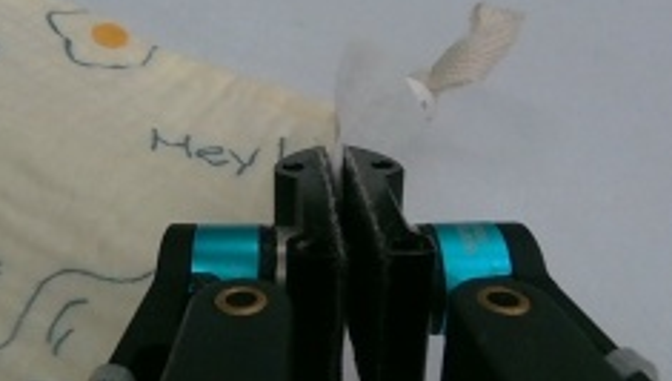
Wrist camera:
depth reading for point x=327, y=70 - 17.8 centimetres
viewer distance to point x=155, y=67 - 17.2 centimetres
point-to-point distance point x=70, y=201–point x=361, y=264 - 7.9 centimetres
